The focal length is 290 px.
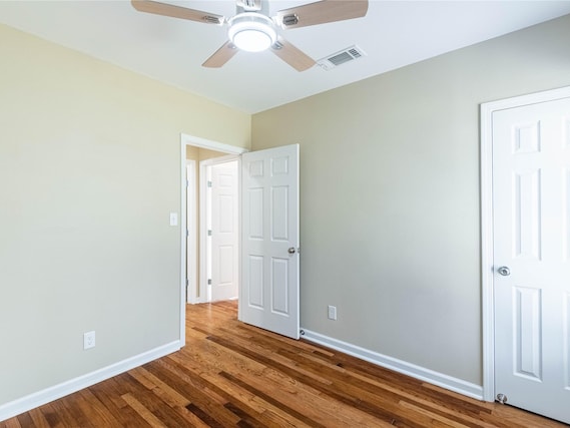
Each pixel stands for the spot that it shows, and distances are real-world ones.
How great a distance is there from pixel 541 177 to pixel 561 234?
0.37 meters

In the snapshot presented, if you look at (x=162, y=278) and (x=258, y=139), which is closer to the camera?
(x=162, y=278)

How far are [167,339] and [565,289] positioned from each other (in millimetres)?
3056

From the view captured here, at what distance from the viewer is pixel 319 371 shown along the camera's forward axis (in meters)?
2.46

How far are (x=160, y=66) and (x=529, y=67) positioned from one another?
106 inches

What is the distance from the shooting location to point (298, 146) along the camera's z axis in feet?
9.94

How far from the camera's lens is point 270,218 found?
3242 mm

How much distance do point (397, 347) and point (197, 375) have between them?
5.50 ft

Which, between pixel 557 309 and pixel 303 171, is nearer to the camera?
pixel 557 309

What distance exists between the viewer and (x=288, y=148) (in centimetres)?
310

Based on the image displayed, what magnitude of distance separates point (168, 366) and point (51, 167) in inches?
72.2

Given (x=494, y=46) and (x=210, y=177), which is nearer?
(x=494, y=46)

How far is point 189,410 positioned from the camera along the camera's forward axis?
6.34ft

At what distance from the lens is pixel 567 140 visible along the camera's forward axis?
74.6 inches

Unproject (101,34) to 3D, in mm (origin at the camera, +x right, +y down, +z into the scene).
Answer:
(-1266, -1236, 1956)

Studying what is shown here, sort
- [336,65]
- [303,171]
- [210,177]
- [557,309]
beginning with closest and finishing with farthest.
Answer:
[557,309] < [336,65] < [303,171] < [210,177]

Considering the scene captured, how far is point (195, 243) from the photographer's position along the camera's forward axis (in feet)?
14.0

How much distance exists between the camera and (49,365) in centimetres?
199

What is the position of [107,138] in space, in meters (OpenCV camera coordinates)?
(-1.44, -0.61, 2.31)

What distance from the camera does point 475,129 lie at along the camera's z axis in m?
2.19

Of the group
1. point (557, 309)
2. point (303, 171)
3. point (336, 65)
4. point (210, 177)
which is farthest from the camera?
point (210, 177)

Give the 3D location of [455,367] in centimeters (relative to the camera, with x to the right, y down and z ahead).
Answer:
(127, 115, 226)

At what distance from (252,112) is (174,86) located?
1.04 meters
